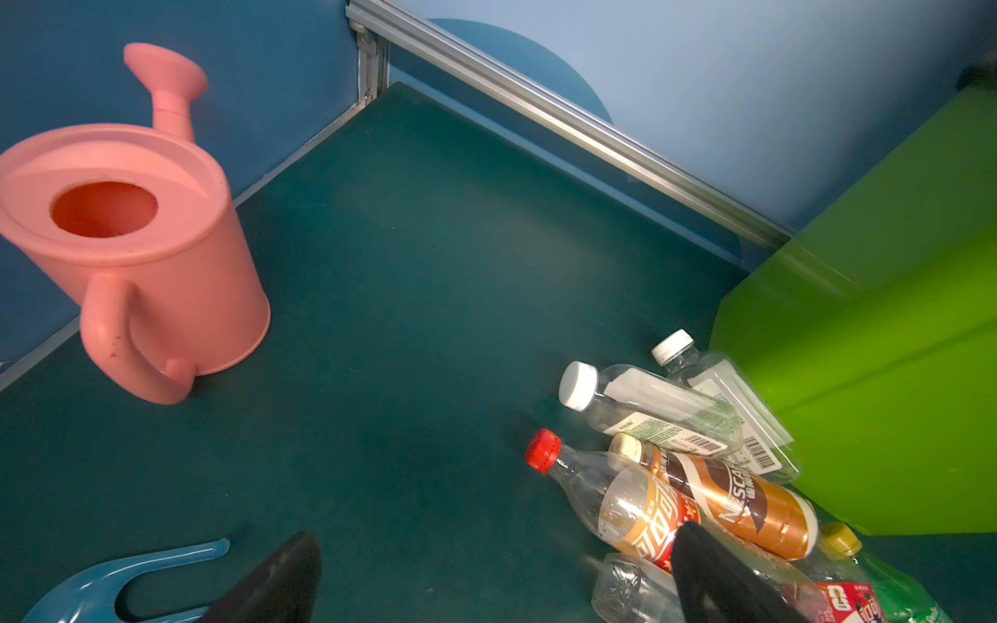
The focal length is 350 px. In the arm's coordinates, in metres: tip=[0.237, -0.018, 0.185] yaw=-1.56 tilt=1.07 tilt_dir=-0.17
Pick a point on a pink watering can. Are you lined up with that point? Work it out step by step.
Pink watering can: pixel (135, 243)
Where the gripper would land if it went straight down: (406, 563)
Gap right in the image ~ -0.156 m
Gap up in the image ~ 0.120 m
Image right, in the arm's axes = (cos(yaw), sin(yaw)) = (cos(-1.56), sin(-1.56)) = (0.011, -1.000)
Image up, in the arm's axes = (-sin(yaw), cos(yaw)) = (1.000, 0.011)
Move = gap right * image right + gap up * image up = -0.156 * (0.011, -1.000) + 0.120 * (1.000, 0.011) = (0.118, 0.157) m
New position = tip + move = (0.237, -0.018) + (0.118, 0.157) = (0.355, 0.139) m
Distance to move = sqrt(0.118**2 + 0.157**2) = 0.196 m
Lined up (within 0.02 m)? 0.196 >= 0.02, so no
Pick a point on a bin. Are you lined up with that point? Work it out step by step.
Bin: pixel (889, 323)
Where the gripper would land if it went straight down: (406, 563)
Gap right in the image ~ 0.303 m
Gap up in the image ~ 0.131 m
Image right, in the arm's axes = (cos(yaw), sin(yaw)) = (cos(-1.56), sin(-1.56)) = (0.011, -1.000)
Image up, in the arm's axes = (-sin(yaw), cos(yaw)) = (1.000, 0.011)
Move = gap right * image right + gap up * image up = 0.303 * (0.011, -1.000) + 0.131 * (1.000, 0.011) = (0.134, -0.302) m
New position = tip + move = (0.237, -0.018) + (0.134, -0.302) = (0.371, -0.320) m
Distance to move = sqrt(0.134**2 + (-0.302)**2) = 0.330 m
Lined up (within 0.02 m)? 0.330 >= 0.02, so no
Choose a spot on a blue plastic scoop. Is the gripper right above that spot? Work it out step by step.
Blue plastic scoop: pixel (108, 583)
Where the gripper would land if it went straight down: (406, 563)
Gap right in the image ~ -0.159 m
Gap up in the image ~ -0.009 m
Image right, in the arm's axes = (cos(yaw), sin(yaw)) = (cos(-1.56), sin(-1.56)) = (0.011, -1.000)
Image up, in the arm's axes = (-sin(yaw), cos(yaw)) = (1.000, 0.011)
Move = gap right * image right + gap up * image up = -0.159 * (0.011, -1.000) + (-0.009) * (1.000, 0.011) = (-0.011, 0.159) m
New position = tip + move = (0.237, -0.018) + (-0.011, 0.159) = (0.226, 0.141) m
Distance to move = sqrt((-0.011)**2 + 0.159**2) = 0.159 m
Lined up (within 0.02 m)? 0.159 >= 0.02, so no
